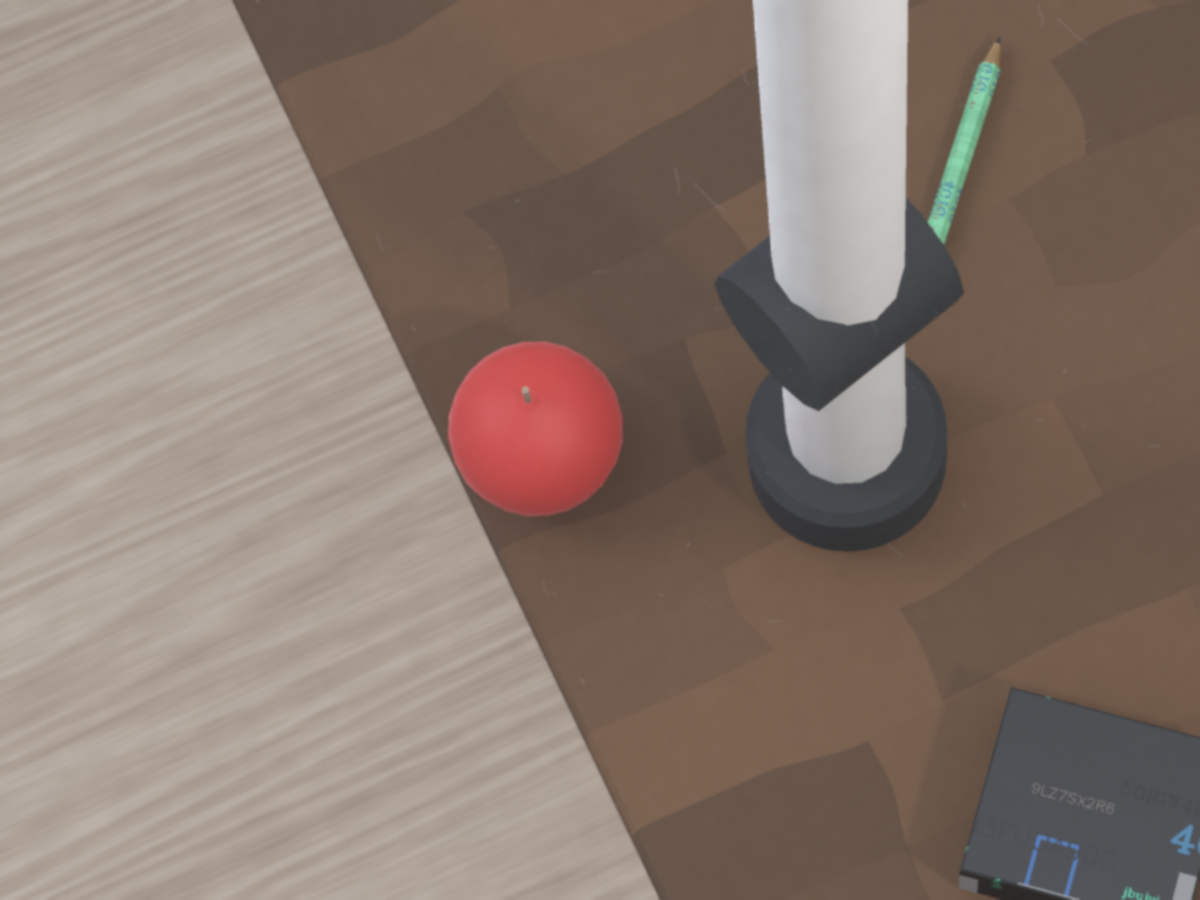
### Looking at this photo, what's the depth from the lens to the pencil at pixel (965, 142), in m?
About 1.44 meters.

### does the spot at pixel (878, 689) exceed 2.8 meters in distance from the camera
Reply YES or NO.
NO.

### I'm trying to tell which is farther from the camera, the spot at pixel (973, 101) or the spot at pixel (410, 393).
The spot at pixel (410, 393).

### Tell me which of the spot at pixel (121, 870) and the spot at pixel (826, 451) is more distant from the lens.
The spot at pixel (121, 870).

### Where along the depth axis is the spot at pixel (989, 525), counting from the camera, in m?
About 1.40 meters.

